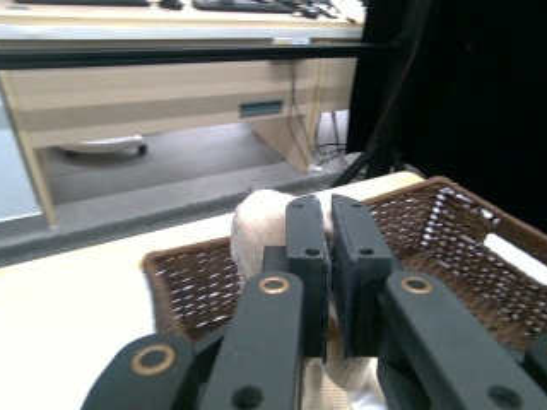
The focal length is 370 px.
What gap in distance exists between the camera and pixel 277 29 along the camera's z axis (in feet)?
4.51

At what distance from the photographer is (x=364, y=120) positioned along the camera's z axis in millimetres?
1722

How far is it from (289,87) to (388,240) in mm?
1344

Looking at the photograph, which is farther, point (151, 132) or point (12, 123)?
point (151, 132)

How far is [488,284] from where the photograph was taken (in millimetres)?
443

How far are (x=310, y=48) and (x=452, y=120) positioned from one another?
0.65 meters

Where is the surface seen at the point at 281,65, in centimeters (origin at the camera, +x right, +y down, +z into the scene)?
(3.4, -60.4, 160.7)

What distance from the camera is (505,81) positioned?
126.2 centimetres

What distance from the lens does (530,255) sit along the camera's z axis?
1.294 ft

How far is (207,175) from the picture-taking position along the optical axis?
6.203ft

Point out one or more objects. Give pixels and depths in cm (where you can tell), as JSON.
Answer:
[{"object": "sock", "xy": [255, 224]}, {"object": "wooden desk", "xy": [180, 94], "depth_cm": 147.1}]

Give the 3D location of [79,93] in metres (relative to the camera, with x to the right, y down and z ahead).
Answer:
(-0.672, -0.388, 1.302)

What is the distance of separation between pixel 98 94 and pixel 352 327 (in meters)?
1.46

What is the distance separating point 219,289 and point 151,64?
3.025 feet

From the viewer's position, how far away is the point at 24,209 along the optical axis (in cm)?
140.4

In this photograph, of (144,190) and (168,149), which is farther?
(168,149)

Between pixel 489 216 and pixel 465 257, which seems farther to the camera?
pixel 465 257

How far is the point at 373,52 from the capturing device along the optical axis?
1412mm
